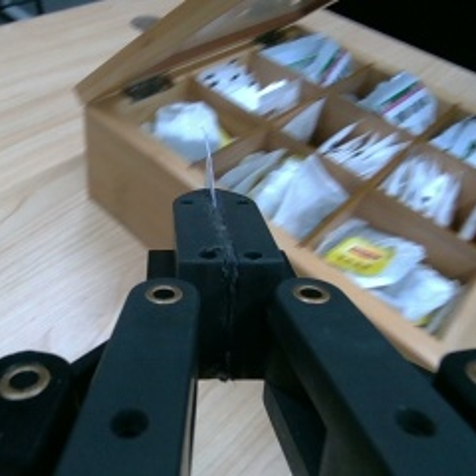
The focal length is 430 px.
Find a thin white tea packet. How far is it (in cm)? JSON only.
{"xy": [185, 127], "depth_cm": 27.1}
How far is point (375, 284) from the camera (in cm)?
19.6
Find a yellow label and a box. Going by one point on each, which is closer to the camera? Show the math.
Yellow label: pixel (357, 254), depth ≈ 21.6 cm
Box: pixel (161, 84), depth ≈ 28.0 cm
Comparison: 21.6 < 28.0
Closer: yellow label
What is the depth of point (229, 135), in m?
0.277
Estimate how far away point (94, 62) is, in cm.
43.6
